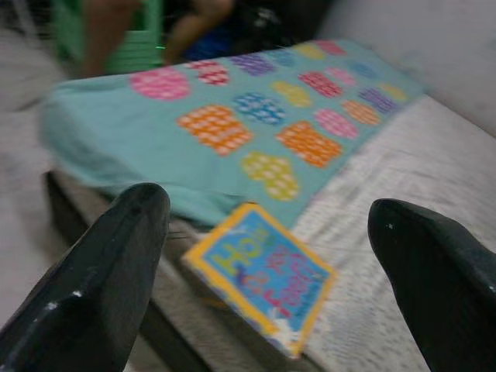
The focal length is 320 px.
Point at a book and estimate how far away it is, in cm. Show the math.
Location: (263, 271)
Edges: (216, 227), (315, 319)
Size in pixels = sqrt((315 - 216)^2 + (319 - 227)^2) = 135 px
Real size ≈ 18.5 cm
Distance = focal length * real size / size in pixels = 320 * 18.5 / 135 = 43.9 cm
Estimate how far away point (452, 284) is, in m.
0.07
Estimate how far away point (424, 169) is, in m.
0.85
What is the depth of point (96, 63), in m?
0.98
